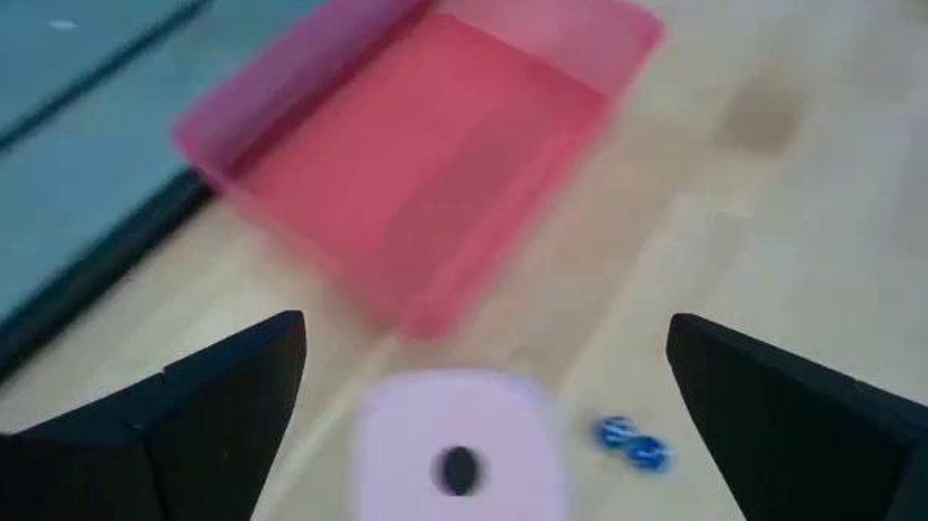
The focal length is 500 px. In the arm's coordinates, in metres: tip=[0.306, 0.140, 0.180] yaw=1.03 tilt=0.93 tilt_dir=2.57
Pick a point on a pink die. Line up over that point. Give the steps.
Pink die: at (457, 445)
Going straight down, the gripper lands at: (457, 428)
Error right in the image ≈ 0.000 m
Error up in the image ≈ -0.006 m
Image right, in the arm's axes = (cos(yaw), sin(yaw)) = (cos(1.03), sin(1.03)) = (0.515, 0.857)
Image up, in the arm's axes = (-sin(yaw), cos(yaw)) = (-0.857, 0.515)
Move = error right · image right + error up · image up = 0.000 · (0.515, 0.857) + (-0.006) · (-0.857, 0.515) = (0.005, -0.003) m
Target = tip + move = (0.306, 0.140) + (0.005, -0.003) = (0.311, 0.137) m
Distance to move = √(0.005² + (-0.003)²) = 0.006 m
Already lined up (within 0.02 m)? 0.006 < 0.02, so yes
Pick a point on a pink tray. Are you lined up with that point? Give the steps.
Pink tray: at (394, 134)
Going straight down, the gripper lands at: (457, 428)
Error right in the image ≈ -0.033 m
Error up in the image ≈ 0.211 m
Image right, in the arm's axes = (cos(yaw), sin(yaw)) = (cos(1.03), sin(1.03)) = (0.515, 0.857)
Image up, in the arm's axes = (-sin(yaw), cos(yaw)) = (-0.857, 0.515)
Move = error right · image right + error up · image up = -0.033 · (0.515, 0.857) + 0.211 · (-0.857, 0.515) = (-0.198, 0.080) m
Target = tip + move = (0.306, 0.140) + (-0.198, 0.080) = (0.108, 0.220) m
Distance to move = √((-0.198)² + 0.080²) = 0.214 m
Lined up (within 0.02 m)? 0.214 ≥ 0.02, so no
